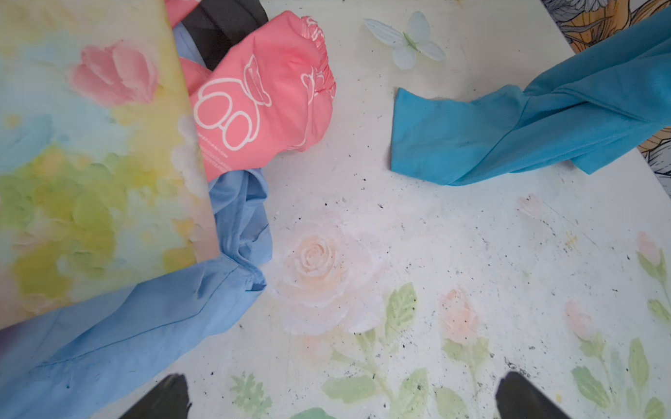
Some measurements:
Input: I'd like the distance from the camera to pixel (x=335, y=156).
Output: 340 mm
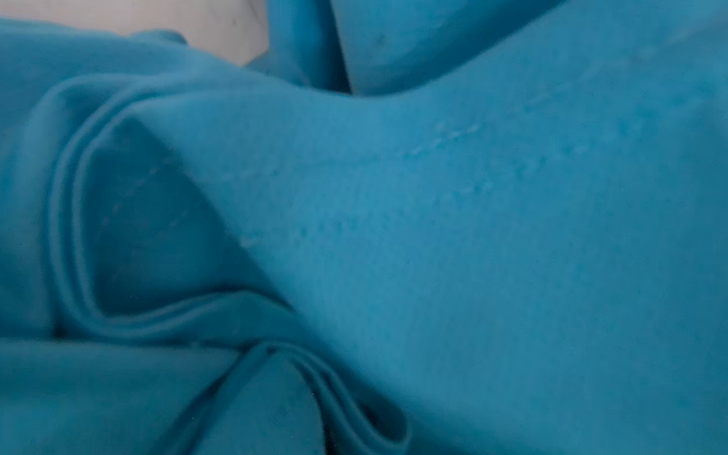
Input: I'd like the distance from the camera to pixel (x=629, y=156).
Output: 55 mm
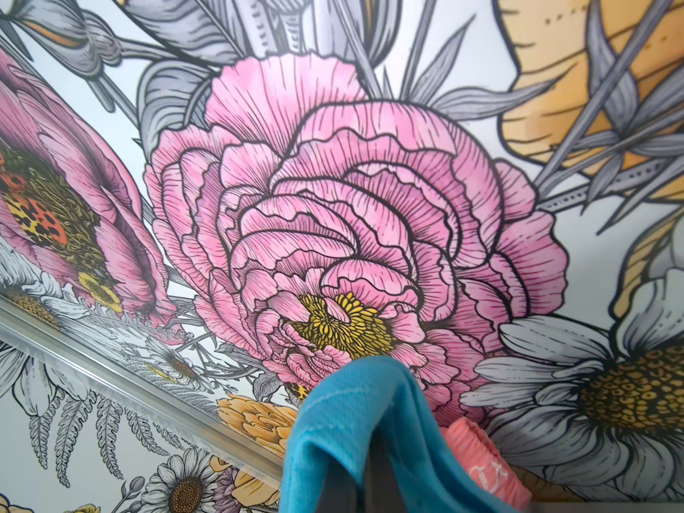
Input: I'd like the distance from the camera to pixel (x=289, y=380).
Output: 358 mm
